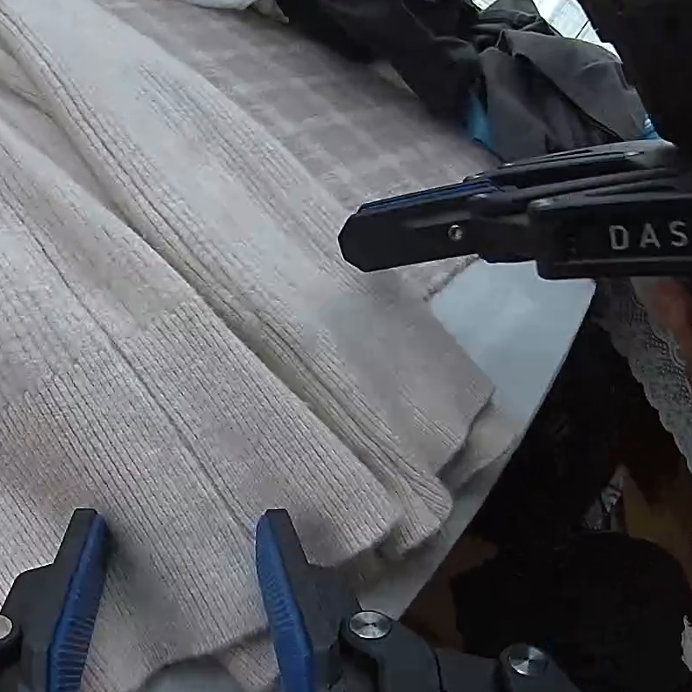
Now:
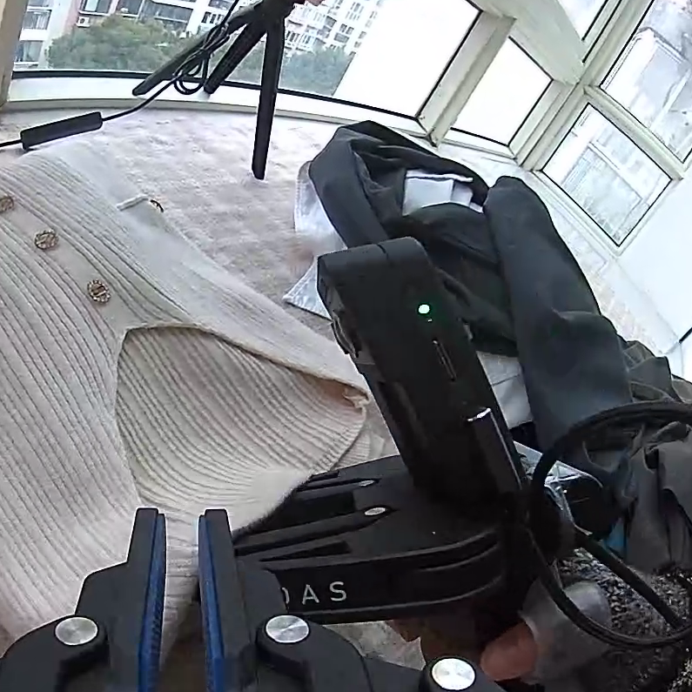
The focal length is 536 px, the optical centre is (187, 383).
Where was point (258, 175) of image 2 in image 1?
out of view
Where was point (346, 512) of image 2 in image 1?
moved
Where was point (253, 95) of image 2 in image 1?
out of view
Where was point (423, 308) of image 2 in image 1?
moved
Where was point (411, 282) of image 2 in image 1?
moved
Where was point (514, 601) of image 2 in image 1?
moved
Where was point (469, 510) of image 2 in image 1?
moved
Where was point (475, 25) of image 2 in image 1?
out of view
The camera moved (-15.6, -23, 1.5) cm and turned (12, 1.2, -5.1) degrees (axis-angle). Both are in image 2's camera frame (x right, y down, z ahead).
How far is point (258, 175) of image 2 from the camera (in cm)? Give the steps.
In image 1: out of view, so can't triangulate
Depth by eye: about 49.2 cm
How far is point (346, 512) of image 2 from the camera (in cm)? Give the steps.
In image 1: it moved, so can't triangulate
Depth by eye: about 16.5 cm
